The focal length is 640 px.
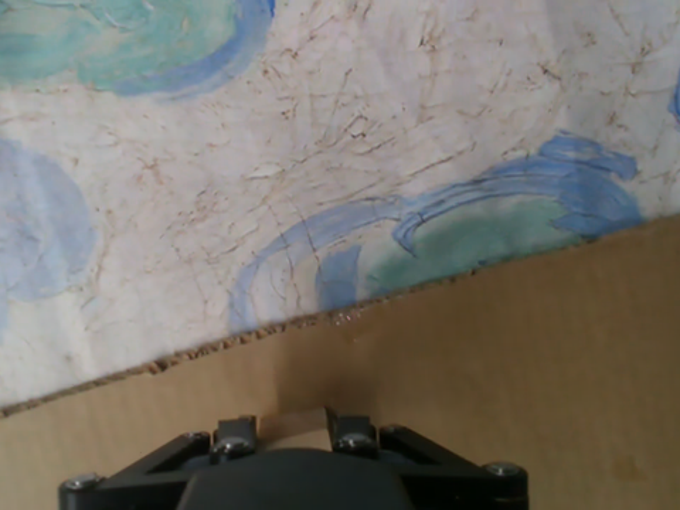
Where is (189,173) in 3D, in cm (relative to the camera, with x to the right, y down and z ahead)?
(-6.5, -3.5, 27.3)

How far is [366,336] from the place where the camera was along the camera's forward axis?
0.934 feet

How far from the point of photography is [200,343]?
0.925 ft

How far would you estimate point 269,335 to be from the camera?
28.2 centimetres

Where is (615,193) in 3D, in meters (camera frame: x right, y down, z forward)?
(0.122, -0.027, 0.292)

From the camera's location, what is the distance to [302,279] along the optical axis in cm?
28.3

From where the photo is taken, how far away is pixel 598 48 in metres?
0.284

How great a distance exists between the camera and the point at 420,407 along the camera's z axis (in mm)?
290

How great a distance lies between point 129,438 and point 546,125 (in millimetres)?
229

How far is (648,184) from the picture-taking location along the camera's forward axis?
0.293 m

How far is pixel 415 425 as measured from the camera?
290 mm

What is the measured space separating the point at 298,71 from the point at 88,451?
0.622 ft

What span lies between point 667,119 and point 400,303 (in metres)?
0.143

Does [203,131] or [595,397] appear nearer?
[203,131]

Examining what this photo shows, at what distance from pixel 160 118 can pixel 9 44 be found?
67mm

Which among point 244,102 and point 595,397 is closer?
point 244,102

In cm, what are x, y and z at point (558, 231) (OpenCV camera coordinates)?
(9.7, -1.0, 29.1)

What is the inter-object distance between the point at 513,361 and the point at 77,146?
0.212 m

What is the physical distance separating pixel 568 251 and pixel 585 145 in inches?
1.85

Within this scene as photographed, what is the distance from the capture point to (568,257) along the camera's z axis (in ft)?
0.950
